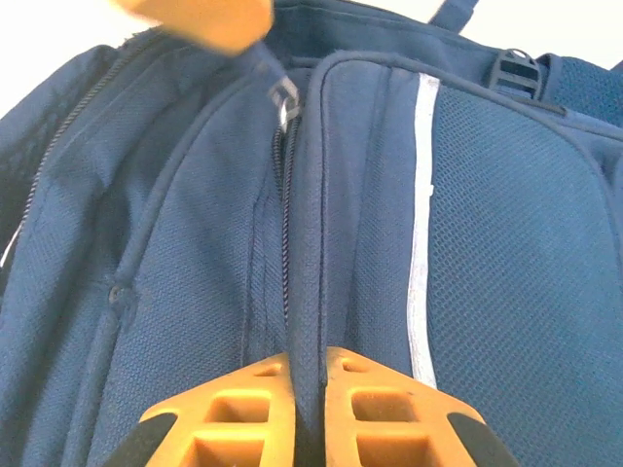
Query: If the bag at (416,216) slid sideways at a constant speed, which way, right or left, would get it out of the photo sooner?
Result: right
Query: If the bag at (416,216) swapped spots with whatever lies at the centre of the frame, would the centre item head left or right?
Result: right
